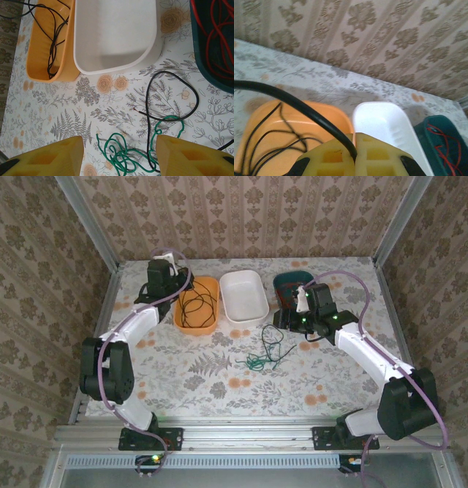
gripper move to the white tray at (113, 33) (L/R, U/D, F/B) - 0.9 cm left, 4.8 cm up, 25.8 cm forward
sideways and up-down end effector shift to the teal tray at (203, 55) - 9.7 cm right, 3.7 cm up
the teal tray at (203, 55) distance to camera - 16.2 cm
